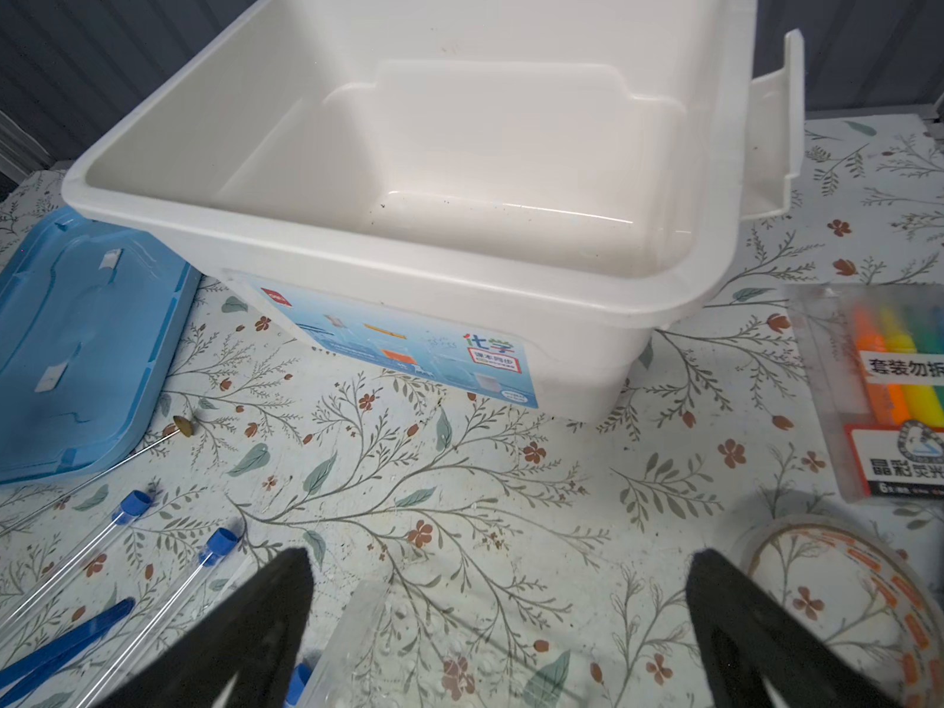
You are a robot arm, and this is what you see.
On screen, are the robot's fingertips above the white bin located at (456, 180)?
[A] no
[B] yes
A
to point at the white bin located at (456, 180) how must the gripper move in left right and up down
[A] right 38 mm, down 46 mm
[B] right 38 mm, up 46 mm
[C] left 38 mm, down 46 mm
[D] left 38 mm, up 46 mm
D
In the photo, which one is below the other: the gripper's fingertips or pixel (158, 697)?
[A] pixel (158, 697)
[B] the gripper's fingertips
A
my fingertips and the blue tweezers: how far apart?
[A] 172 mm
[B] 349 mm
B
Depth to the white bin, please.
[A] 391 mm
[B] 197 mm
A
